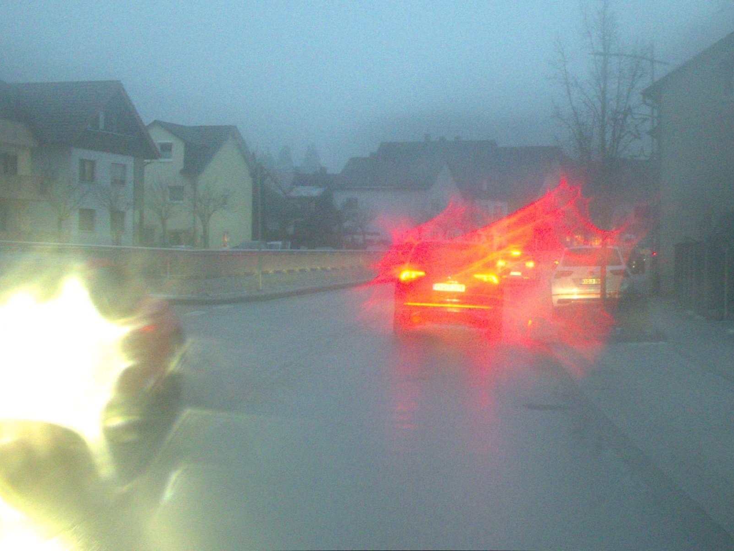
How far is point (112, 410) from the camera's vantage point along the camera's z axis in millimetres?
10690

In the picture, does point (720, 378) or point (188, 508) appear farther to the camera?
point (720, 378)

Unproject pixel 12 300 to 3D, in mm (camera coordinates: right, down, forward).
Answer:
(-2370, 168, 10548)

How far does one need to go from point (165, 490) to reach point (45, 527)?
4.43 feet

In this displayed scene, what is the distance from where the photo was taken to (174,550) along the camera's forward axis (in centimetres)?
753

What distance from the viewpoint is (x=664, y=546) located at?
320 inches

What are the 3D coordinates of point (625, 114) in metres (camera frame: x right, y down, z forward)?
(4.29, -2.66, 26.02)

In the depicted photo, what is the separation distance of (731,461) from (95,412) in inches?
173

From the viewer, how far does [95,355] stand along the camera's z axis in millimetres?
10777

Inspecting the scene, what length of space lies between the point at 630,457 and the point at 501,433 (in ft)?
5.50

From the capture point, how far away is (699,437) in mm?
12022

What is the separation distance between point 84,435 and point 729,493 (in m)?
4.26

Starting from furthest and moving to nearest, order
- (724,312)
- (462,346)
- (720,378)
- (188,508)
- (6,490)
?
1. (724,312)
2. (462,346)
3. (720,378)
4. (6,490)
5. (188,508)

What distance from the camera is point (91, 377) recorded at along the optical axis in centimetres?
1069

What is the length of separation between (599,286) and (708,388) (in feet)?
60.1

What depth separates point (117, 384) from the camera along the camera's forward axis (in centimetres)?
1111

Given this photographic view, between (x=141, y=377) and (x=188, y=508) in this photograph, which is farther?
(x=141, y=377)

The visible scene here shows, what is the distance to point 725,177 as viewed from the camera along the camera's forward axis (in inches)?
2119

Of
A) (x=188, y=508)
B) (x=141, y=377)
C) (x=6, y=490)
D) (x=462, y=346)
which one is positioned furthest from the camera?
(x=462, y=346)

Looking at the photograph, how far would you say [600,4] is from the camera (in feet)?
85.6

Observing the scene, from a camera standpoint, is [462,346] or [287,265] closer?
[462,346]

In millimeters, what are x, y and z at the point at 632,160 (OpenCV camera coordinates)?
(4325, -1868, 25534)

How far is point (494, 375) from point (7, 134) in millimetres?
57086
